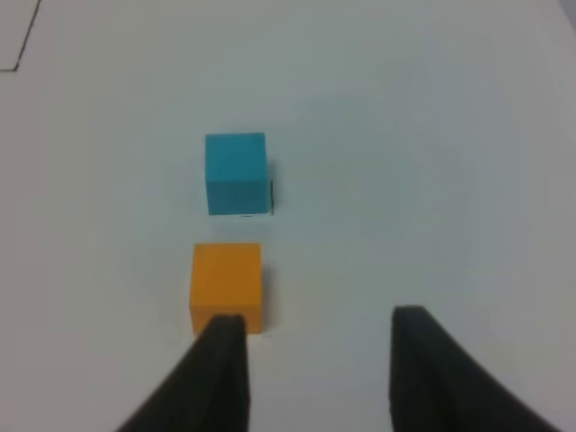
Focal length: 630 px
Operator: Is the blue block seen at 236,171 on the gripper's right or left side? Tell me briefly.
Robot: Looks like left.
